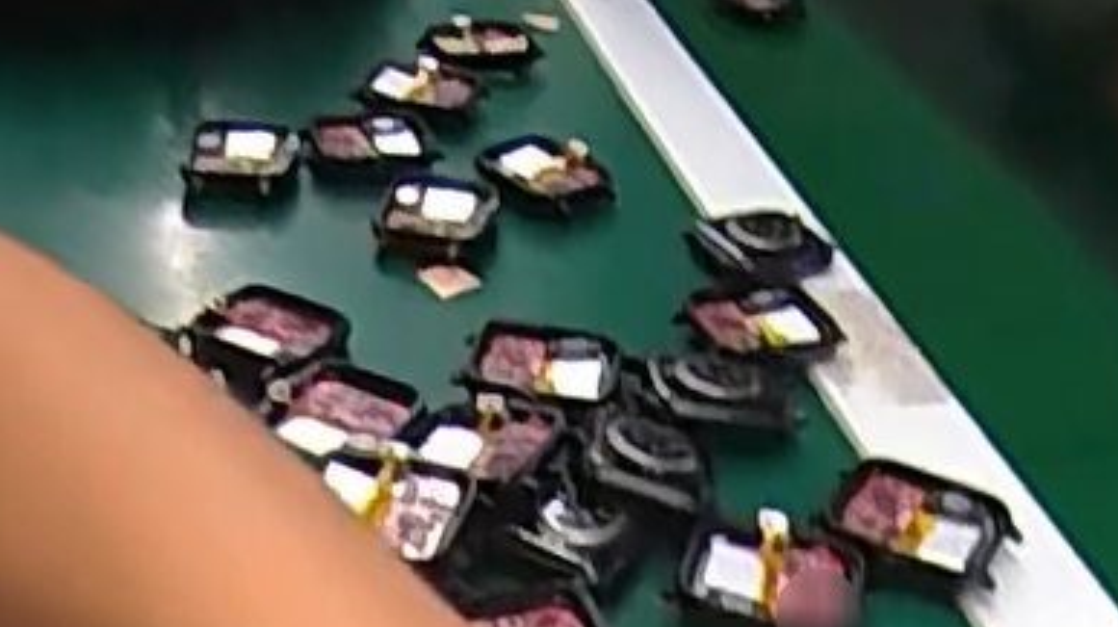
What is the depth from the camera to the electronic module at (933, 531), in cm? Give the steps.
Edge pixels: (839, 479), (1018, 538)
Real size parallel to the image plane ≈ 4.9 cm
Apparent size = √((1018 - 839)² + (538 - 479)²) = 188 px
Focal length ≈ 1670 px
Depth = focal length × real size / apparent size = 1670 × 4.9 / 188 = 43.5 cm
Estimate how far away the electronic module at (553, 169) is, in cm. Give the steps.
Edge pixels: (475, 165), (612, 182)
Real size parallel to the image plane ≈ 4.9 cm
Apparent size = √((612 - 475)² + (182 - 165)²) = 138 px
Depth = focal length × real size / apparent size = 1670 × 4.9 / 138 = 59.3 cm
